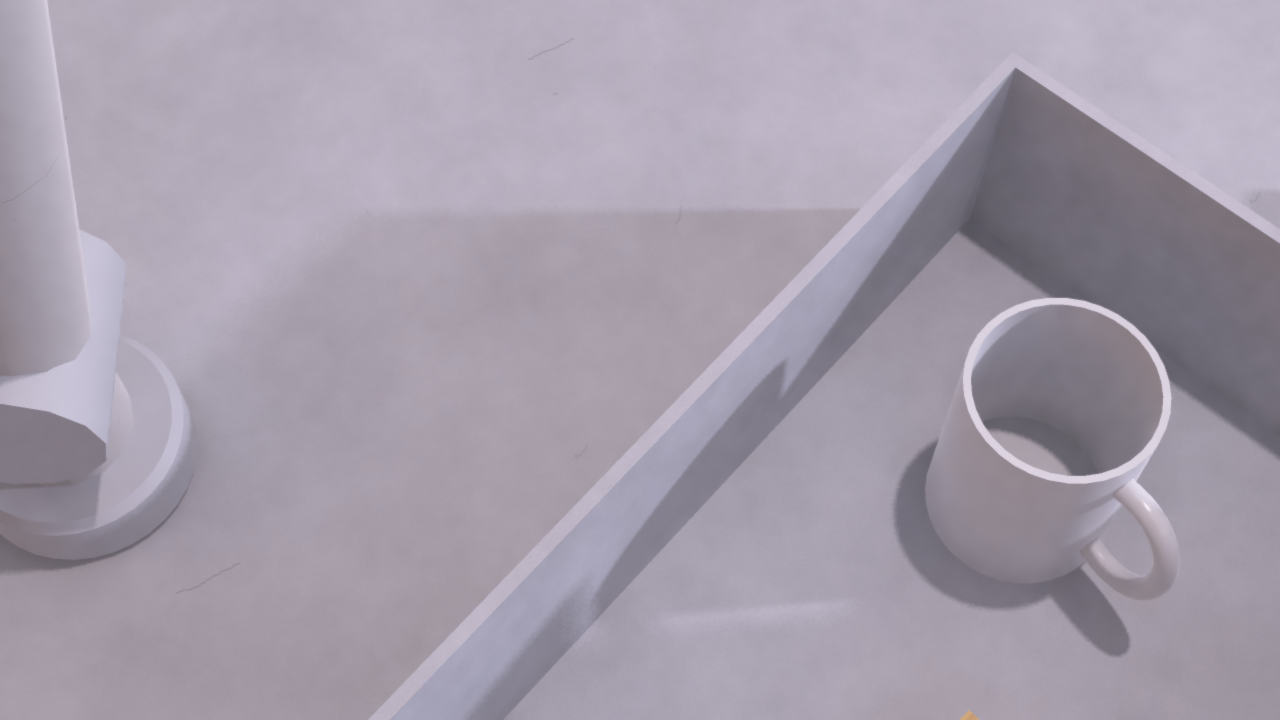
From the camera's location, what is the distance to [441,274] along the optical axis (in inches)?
33.68

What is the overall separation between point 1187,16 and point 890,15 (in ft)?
0.477

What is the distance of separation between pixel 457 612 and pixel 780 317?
0.189 meters

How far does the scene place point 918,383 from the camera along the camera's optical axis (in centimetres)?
82.7

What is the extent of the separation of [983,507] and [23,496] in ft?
1.269

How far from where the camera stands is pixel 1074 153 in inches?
30.52

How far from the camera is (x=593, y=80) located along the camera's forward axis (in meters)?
0.904

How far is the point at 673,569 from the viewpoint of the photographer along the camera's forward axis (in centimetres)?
78.8

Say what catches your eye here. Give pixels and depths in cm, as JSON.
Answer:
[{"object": "mug", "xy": [1056, 420], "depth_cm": 80.8}]

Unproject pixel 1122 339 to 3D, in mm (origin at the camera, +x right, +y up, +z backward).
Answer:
(187, 8, -729)

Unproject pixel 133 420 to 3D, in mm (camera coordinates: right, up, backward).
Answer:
(-210, -25, -782)

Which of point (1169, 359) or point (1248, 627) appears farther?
point (1169, 359)

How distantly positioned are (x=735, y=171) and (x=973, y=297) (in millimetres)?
126

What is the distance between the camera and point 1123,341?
2.391 feet

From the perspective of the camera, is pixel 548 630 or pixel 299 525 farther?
pixel 299 525

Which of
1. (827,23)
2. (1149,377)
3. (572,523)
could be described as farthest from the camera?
(827,23)

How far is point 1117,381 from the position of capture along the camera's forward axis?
751mm

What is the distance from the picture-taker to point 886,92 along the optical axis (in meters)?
0.901
